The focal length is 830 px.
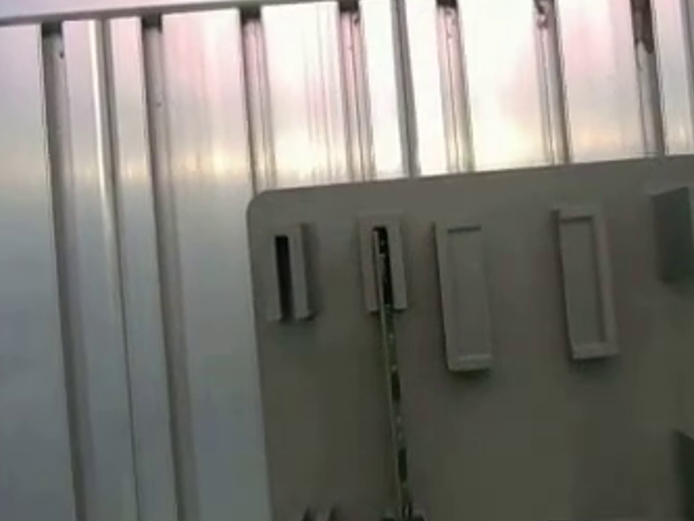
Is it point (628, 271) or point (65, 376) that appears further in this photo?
point (65, 376)

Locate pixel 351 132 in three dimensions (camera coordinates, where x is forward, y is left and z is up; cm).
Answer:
(33.3, -0.2, 5.2)

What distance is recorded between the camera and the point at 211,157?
33.6cm

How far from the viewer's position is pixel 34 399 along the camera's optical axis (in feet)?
1.11

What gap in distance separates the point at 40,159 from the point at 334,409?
0.15m

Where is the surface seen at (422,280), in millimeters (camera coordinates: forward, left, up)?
(319, -29, -7)

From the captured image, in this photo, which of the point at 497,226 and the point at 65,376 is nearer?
the point at 497,226

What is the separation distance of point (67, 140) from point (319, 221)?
0.11 m

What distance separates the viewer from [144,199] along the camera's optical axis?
33.8cm

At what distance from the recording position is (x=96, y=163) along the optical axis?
0.34 metres

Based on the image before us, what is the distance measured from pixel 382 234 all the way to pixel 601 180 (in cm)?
9.0

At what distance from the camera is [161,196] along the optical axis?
1.112 ft

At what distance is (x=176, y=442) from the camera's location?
33.7 centimetres

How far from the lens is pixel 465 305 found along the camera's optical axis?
0.31 m

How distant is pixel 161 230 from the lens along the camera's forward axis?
339 millimetres

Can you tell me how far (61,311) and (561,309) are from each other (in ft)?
0.65

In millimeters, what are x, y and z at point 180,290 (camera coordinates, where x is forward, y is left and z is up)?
(338, 66, -12)

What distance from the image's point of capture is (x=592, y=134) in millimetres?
325

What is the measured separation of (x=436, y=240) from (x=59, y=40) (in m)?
0.17

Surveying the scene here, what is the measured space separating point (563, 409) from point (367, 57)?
160 mm
